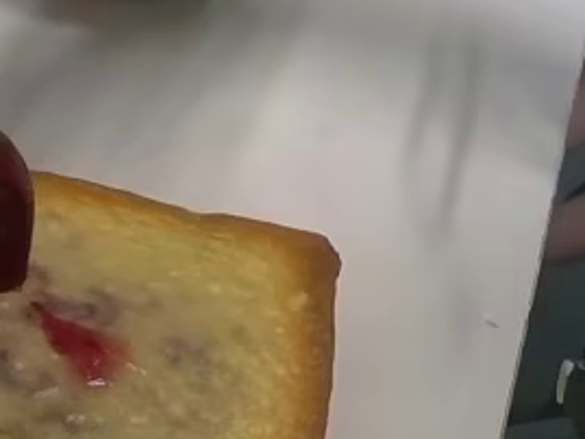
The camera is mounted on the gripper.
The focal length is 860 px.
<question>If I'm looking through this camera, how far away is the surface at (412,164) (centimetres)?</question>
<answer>30.3 cm</answer>
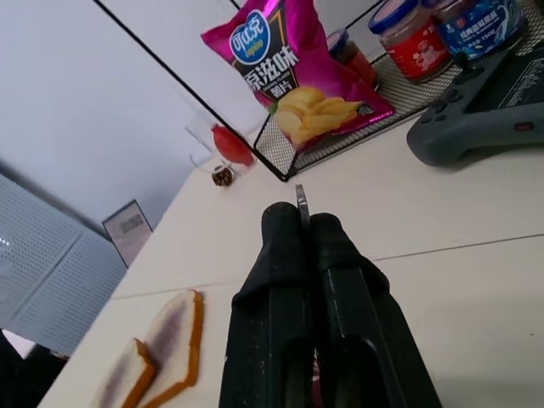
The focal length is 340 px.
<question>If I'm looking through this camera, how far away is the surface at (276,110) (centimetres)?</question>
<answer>38.6 cm</answer>
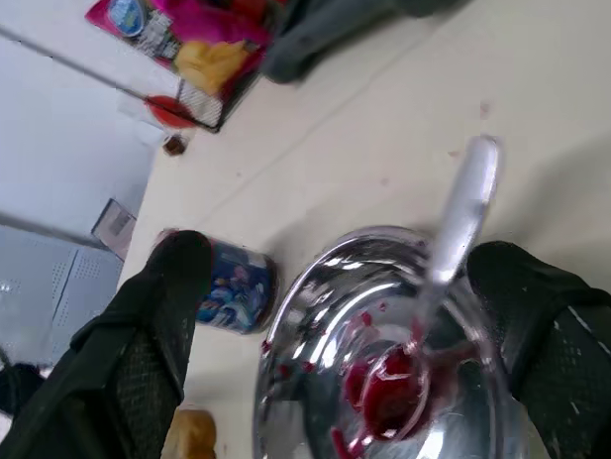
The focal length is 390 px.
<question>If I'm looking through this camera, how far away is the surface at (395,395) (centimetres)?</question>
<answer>16.0 cm</answer>
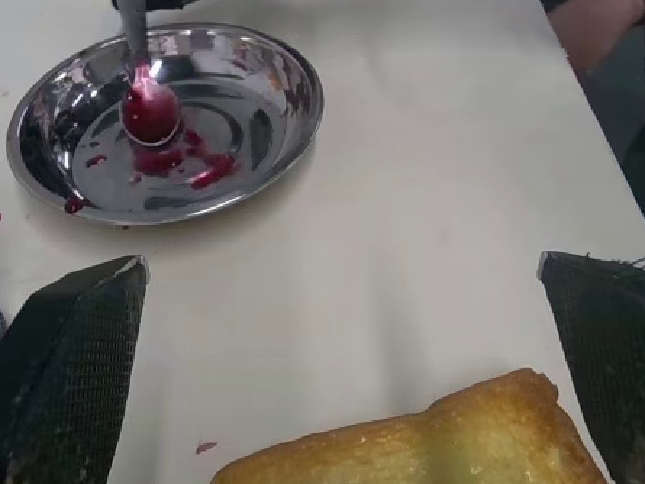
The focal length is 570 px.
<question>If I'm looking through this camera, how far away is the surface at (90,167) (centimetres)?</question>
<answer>26.2 cm</answer>
